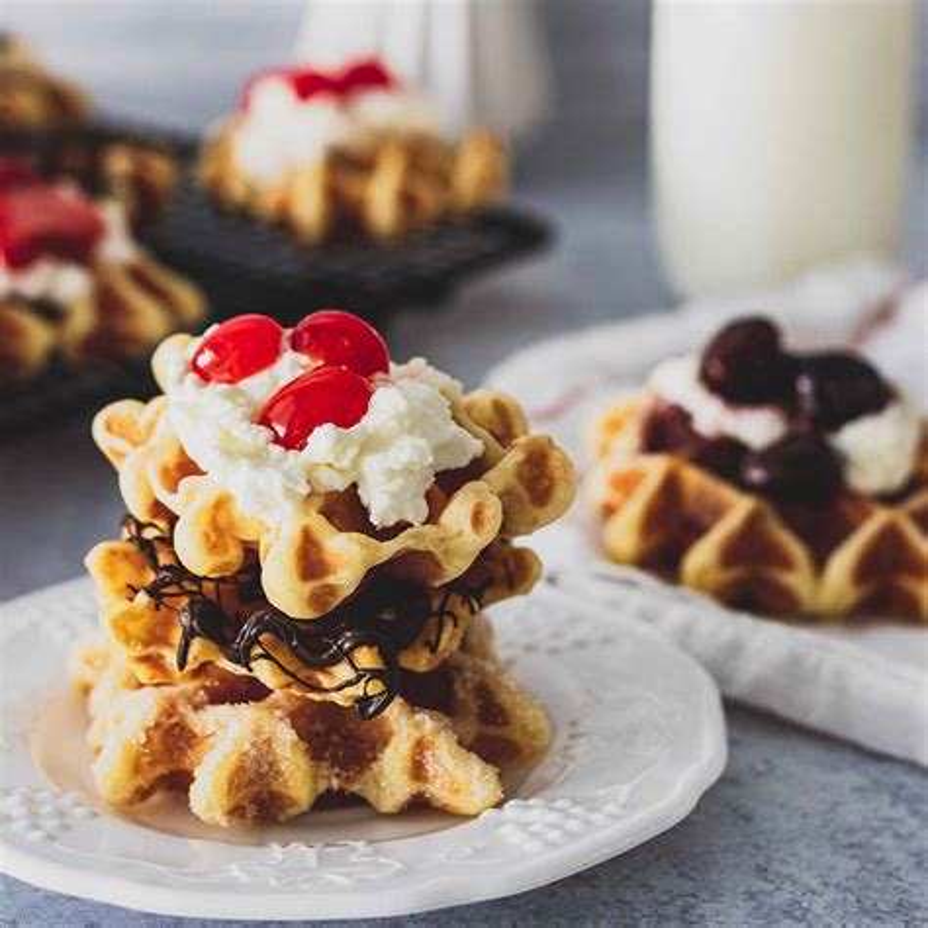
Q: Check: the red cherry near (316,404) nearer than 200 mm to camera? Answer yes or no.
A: No
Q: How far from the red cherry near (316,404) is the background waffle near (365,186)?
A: Approximately 363 mm
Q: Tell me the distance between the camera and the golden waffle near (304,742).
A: Approximately 574 mm
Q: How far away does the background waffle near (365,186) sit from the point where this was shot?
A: Approximately 917 mm
